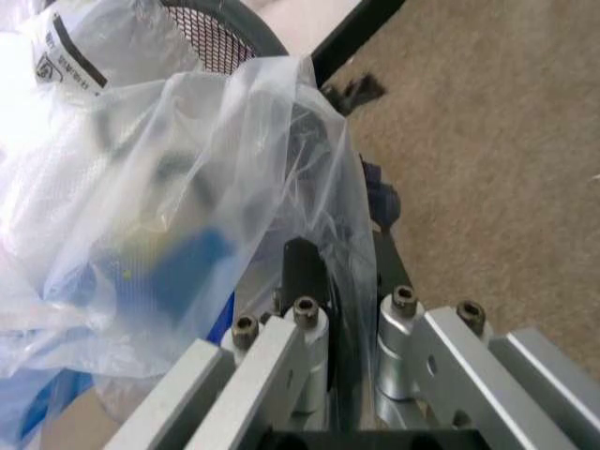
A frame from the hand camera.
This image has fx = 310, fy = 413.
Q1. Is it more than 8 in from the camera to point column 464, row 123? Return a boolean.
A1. true

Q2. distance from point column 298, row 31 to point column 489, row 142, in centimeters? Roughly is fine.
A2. about 27 cm

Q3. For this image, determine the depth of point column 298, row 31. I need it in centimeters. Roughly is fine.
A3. about 43 cm

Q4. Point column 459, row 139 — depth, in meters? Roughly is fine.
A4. about 0.38 m

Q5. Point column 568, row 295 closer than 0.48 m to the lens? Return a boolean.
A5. true

